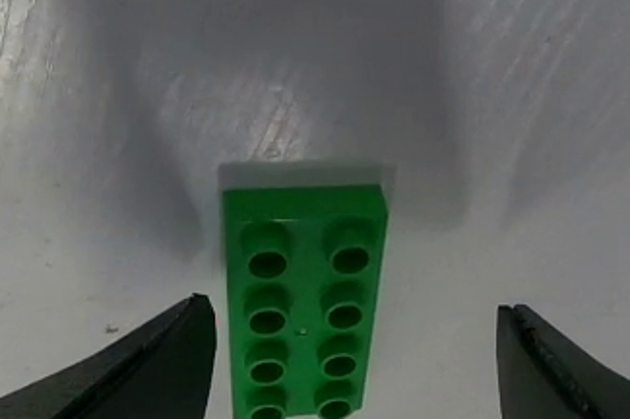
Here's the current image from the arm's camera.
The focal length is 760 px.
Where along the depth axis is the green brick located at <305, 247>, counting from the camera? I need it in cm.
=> 15.1
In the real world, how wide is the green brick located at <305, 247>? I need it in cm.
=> 3.1
